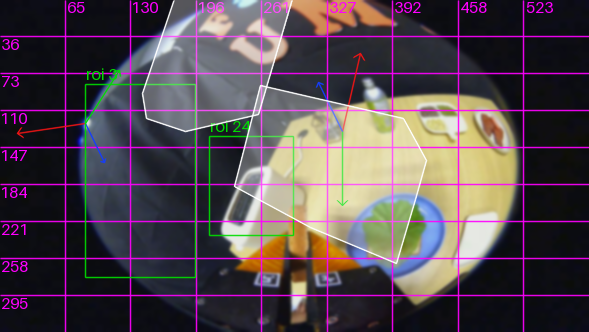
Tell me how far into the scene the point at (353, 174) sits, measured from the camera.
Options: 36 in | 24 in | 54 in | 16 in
16 in
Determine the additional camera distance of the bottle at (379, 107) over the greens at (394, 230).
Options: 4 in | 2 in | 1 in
4 in
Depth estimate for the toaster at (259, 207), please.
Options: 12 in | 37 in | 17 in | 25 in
12 in
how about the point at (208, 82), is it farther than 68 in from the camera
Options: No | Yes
No
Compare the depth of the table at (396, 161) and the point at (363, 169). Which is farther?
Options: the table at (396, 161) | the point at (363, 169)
the point at (363, 169)
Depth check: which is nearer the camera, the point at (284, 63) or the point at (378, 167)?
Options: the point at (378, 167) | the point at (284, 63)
the point at (378, 167)
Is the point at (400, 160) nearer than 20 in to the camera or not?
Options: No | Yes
Yes
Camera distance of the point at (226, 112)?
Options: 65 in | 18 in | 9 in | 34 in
34 in
